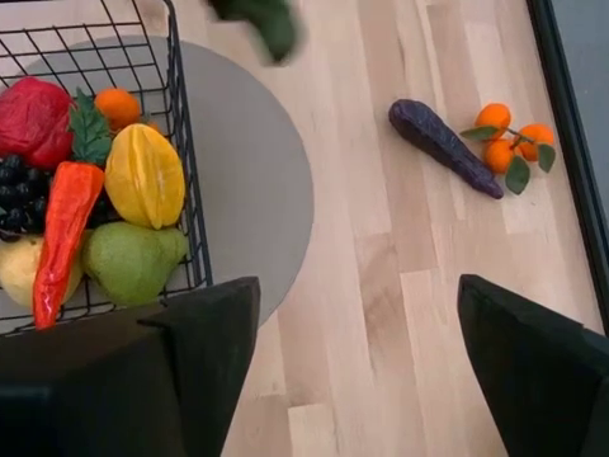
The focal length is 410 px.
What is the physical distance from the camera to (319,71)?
1.633 feet

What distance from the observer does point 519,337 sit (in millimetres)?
79

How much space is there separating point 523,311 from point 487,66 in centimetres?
53.4

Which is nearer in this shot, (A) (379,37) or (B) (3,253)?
(B) (3,253)

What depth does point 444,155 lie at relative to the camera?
0.476 meters

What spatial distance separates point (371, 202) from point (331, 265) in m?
0.087

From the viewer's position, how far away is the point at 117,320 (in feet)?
0.220

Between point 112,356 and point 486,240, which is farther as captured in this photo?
point 486,240

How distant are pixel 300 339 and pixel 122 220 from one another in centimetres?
22.0

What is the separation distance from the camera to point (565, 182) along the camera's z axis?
0.507 metres

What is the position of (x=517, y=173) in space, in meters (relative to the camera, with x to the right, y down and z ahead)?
(0.246, -0.064, 0.470)

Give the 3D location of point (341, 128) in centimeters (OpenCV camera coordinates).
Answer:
(4.5, -11.8, 48.7)

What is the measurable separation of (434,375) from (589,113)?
65.43 inches

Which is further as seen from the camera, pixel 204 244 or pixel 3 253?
pixel 3 253

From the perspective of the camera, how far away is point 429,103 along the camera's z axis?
50.7cm

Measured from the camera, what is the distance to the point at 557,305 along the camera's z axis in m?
0.474

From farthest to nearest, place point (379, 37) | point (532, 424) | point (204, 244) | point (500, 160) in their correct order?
point (379, 37)
point (500, 160)
point (204, 244)
point (532, 424)

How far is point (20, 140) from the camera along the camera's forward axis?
14.50 inches

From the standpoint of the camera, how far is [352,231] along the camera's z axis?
1.524 ft

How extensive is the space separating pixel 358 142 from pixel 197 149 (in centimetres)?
18.6

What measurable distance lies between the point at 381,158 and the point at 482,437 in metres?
0.328

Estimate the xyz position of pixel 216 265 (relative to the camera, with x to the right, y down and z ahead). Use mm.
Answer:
(-94, 40, 440)

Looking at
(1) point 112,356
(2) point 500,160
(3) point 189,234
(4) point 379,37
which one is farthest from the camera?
(4) point 379,37
